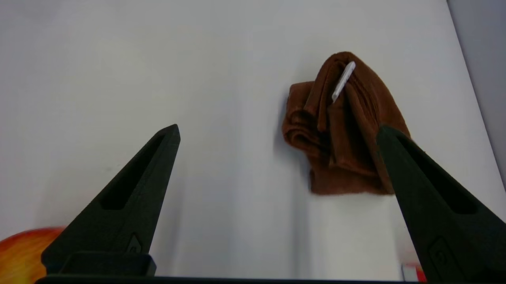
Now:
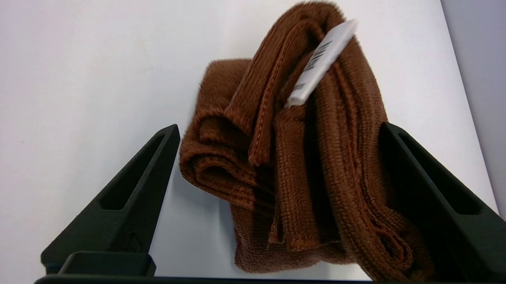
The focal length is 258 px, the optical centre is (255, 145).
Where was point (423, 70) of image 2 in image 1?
[440, 79]
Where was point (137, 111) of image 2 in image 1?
[246, 115]
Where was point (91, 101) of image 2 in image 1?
[223, 110]
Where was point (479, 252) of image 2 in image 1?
on the gripper
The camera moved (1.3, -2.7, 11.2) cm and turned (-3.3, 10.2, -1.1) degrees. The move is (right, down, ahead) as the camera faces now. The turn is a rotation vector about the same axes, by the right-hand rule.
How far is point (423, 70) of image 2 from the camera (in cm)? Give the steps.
Match in image 1: (440, 79)
Lens distortion: small
With the camera's turn undone = (440, 79) rotated by (3.3, -10.2, 1.1) degrees = (381, 73)
Parallax in x = 381 − 423 = -42 px
Pixels from centre = 381 − 255 = 126 px
Depth = (focal length × move right − pixels from centre × move ahead) ÷ parallax = (258 × 1.3 − 126 × 11.2) ÷ (-42) = (335.4 − 1411.2) ÷ (-42) = -1075.8 ÷ (-42) = 25.6 cm
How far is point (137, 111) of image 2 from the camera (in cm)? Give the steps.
Match in image 1: (246, 115)
Lens distortion: small
With the camera's turn undone = (246, 115) rotated by (3.3, -10.2, 1.1) degrees = (200, 98)
Parallax in x = 200 − 137 = 63 px
Pixels from centre = 200 − 255 = -55 px
Depth = (focal length × move right − pixels from centre × move ahead) ÷ parallax = (258 × 1.3 − (-55) × 11.2) ÷ 63 = (335.4 − (-616)) ÷ 63 = 951.4 ÷ 63 = 15.1 cm
